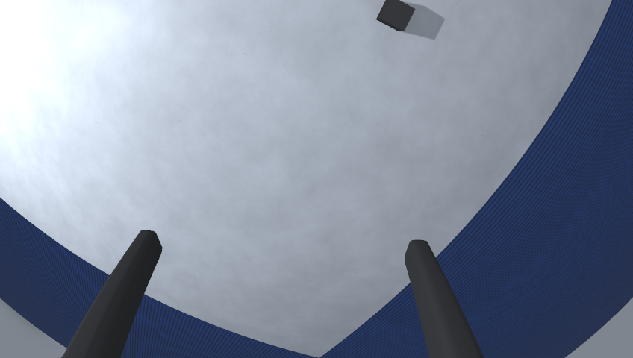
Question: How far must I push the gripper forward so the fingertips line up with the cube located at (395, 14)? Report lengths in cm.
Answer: 22.8

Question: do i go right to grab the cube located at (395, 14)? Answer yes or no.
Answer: yes

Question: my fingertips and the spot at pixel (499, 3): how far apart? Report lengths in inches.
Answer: 14.3

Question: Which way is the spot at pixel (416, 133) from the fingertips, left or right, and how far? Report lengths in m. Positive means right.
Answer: +0.140

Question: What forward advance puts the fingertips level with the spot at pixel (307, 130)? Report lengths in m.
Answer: 0.245

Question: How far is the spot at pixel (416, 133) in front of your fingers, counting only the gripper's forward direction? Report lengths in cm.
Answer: 24.1

